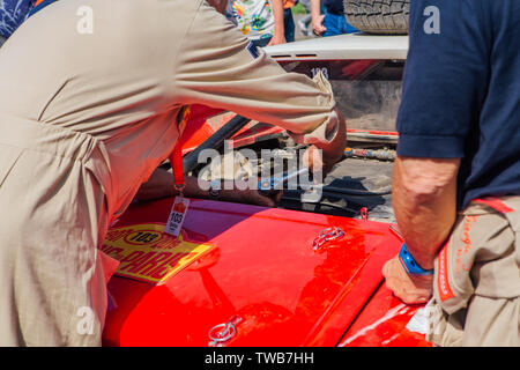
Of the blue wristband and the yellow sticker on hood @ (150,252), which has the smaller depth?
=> The blue wristband
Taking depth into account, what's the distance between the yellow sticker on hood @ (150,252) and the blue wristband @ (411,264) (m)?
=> 0.69 m
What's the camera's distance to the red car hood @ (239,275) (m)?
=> 1.66 m
